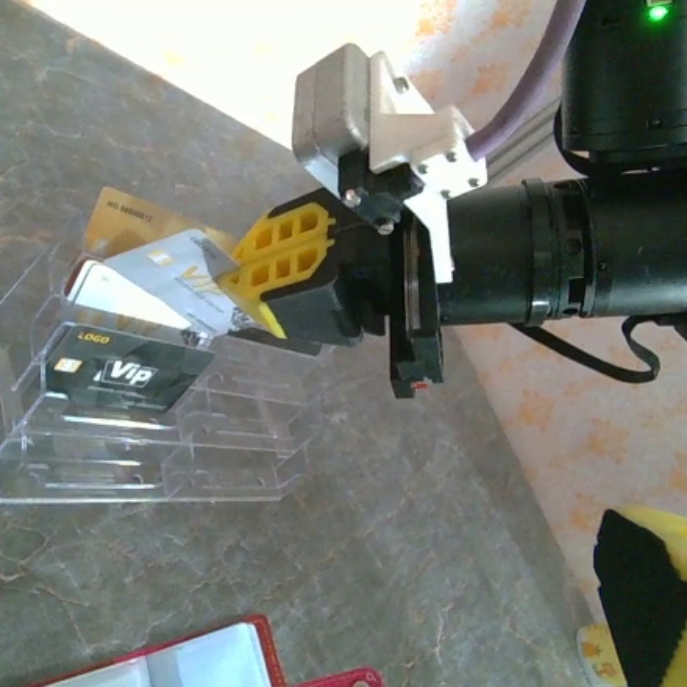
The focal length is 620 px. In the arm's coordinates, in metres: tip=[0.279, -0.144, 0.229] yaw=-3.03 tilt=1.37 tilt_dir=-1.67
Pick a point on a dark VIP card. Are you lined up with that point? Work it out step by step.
Dark VIP card: at (108, 370)
Where the gripper would land, going straight down: left of the picture
Offset right in the picture ~ 0.033 m
Offset up in the picture ~ 0.161 m
Picture right, in the arm's axes = (cos(yaw), sin(yaw)) = (cos(-3.03), sin(-3.03)) = (-0.994, -0.111)
Picture up, in the arm's axes = (-sin(yaw), cos(yaw)) = (0.111, -0.994)
Move = offset right * picture right + offset up * picture up = 0.033 * (-0.994, -0.111) + 0.161 * (0.111, -0.994) = (-0.015, -0.164) m
Goal = tip + move = (0.279, -0.144) + (-0.015, -0.164) = (0.264, -0.308) m
Distance to move = sqrt((-0.015)**2 + (-0.164)**2) = 0.165 m
Lined up (within 0.02 m)? 0.165 >= 0.02, so no
